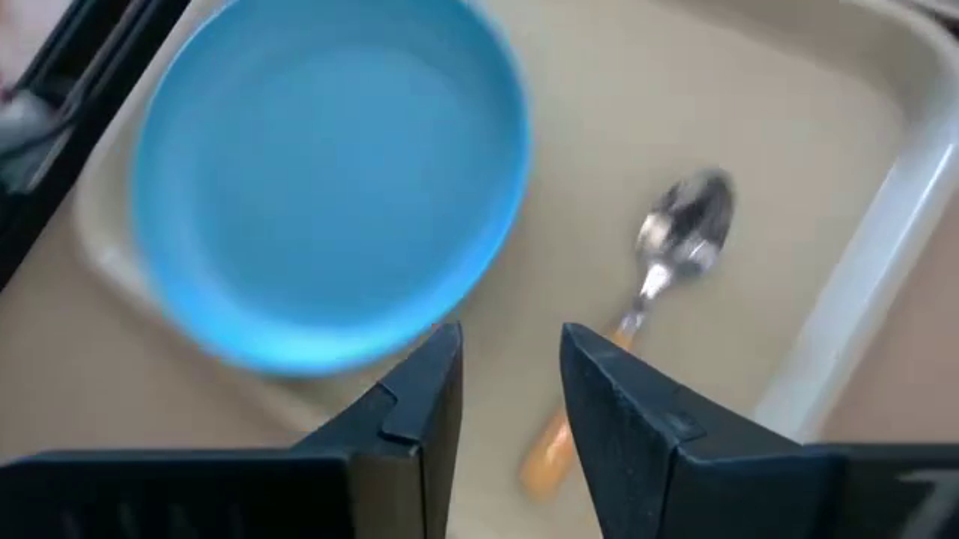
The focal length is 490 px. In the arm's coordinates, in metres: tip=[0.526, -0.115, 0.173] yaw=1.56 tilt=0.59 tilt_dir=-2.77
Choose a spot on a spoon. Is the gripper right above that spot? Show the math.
Spoon: at (684, 229)
Where the gripper would land: (571, 360)
Offset right in the image: about 0.064 m
Offset up in the image: about 0.071 m
Image right, in the arm's axes = (cos(yaw), sin(yaw)) = (cos(1.56), sin(1.56)) = (0.011, 1.000)
Image up, in the arm's axes = (-sin(yaw), cos(yaw)) = (-1.000, 0.011)
Move = offset right * image right + offset up * image up = 0.064 * (0.011, 1.000) + 0.071 * (-1.000, 0.011) = (-0.070, 0.065) m
New position = tip + move = (0.526, -0.115) + (-0.070, 0.065) = (0.456, -0.050) m
Distance to move = sqrt((-0.070)^2 + 0.065^2) = 0.096 m
Lined up (within 0.02 m)? 0.096 >= 0.02, so no
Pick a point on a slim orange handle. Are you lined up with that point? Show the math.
Slim orange handle: at (547, 463)
Where the gripper would land: (571, 360)
Offset right in the image: about -0.014 m
Offset up in the image: about -0.056 m
Image right, in the arm's axes = (cos(yaw), sin(yaw)) = (cos(1.56), sin(1.56)) = (0.011, 1.000)
Image up, in the arm's axes = (-sin(yaw), cos(yaw)) = (-1.000, 0.011)
Move = offset right * image right + offset up * image up = -0.014 * (0.011, 1.000) + (-0.056) * (-1.000, 0.011) = (0.056, -0.015) m
New position = tip + move = (0.526, -0.115) + (0.056, -0.015) = (0.582, -0.130) m
Distance to move = sqrt(0.056^2 + (-0.015)^2) = 0.058 m
Lined up (within 0.02 m)? 0.058 >= 0.02, so no
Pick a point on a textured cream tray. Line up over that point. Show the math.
Textured cream tray: at (787, 90)
Where the gripper would land: (571, 360)
Offset right in the image: about 0.129 m
Offset up in the image: about 0.154 m
Image right, in the arm's axes = (cos(yaw), sin(yaw)) = (cos(1.56), sin(1.56)) = (0.011, 1.000)
Image up, in the arm's axes = (-sin(yaw), cos(yaw)) = (-1.000, 0.011)
Move = offset right * image right + offset up * image up = 0.129 * (0.011, 1.000) + 0.154 * (-1.000, 0.011) = (-0.153, 0.131) m
New position = tip + move = (0.526, -0.115) + (-0.153, 0.131) = (0.373, 0.016) m
Distance to move = sqrt((-0.153)^2 + 0.131^2) = 0.201 m
Lined up already (within 0.02 m)? 0.201 >= 0.02, so no
